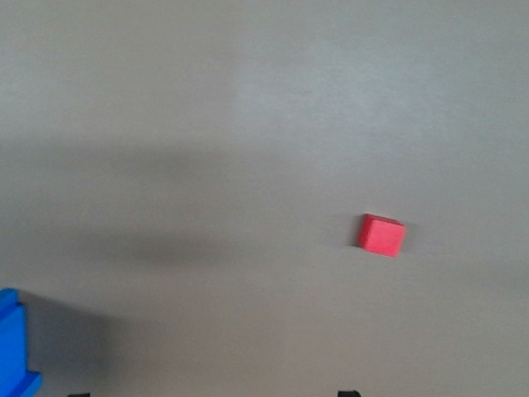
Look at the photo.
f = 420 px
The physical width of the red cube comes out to 45 mm.
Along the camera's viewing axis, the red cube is 442 mm out.
